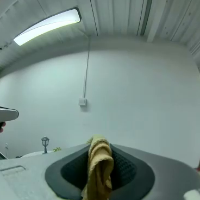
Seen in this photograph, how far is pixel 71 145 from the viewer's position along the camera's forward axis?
0.84 m

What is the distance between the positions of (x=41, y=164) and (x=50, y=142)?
1.14 metres

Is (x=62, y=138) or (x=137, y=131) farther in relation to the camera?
(x=62, y=138)

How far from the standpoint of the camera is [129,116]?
2.754 ft

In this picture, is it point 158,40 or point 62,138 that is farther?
point 158,40

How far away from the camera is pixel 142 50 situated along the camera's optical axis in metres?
1.04

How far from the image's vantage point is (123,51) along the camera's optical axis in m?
1.07

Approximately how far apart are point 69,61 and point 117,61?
701mm

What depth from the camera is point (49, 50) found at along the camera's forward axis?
132.1 centimetres

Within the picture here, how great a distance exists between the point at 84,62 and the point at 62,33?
79.6 cm

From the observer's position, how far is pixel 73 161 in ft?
0.20

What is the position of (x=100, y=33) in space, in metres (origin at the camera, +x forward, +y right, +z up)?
(1.220, 0.014, 1.164)

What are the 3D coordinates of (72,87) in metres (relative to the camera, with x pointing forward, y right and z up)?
(1.029, -0.362, 0.167)

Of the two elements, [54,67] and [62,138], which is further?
[54,67]

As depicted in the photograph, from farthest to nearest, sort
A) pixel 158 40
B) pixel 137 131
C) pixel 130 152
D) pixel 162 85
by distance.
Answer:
pixel 158 40 > pixel 162 85 > pixel 137 131 > pixel 130 152

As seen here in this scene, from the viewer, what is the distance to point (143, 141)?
0.75 metres

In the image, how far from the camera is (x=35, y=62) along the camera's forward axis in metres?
1.31

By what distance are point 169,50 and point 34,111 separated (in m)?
2.31

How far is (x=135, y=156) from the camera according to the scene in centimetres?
6.3

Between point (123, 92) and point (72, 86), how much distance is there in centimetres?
64.3

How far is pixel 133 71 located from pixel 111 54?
15.83 inches

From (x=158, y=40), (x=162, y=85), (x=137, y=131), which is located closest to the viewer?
(x=137, y=131)

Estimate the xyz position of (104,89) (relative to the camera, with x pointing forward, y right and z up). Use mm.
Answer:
(957, 54, 118)
